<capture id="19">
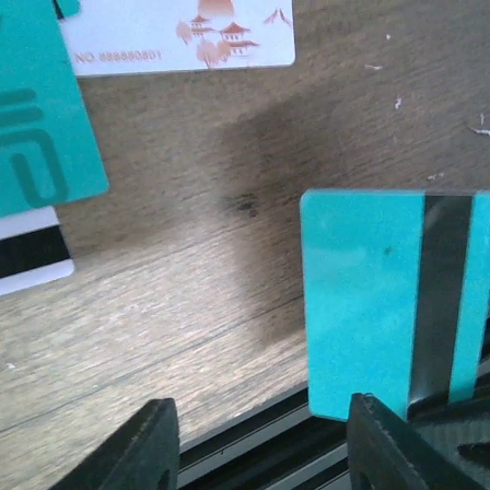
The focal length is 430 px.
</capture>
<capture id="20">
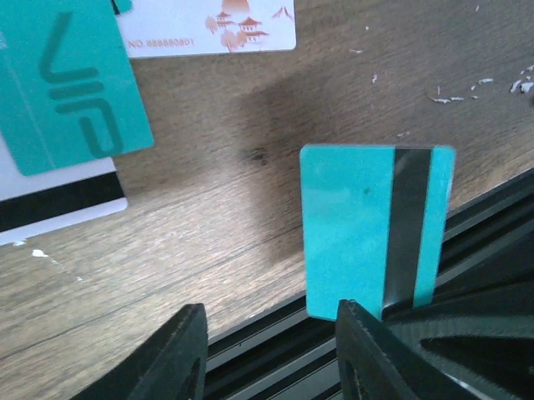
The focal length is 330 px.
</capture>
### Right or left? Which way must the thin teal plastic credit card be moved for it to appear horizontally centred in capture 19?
right

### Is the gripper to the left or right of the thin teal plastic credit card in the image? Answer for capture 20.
right

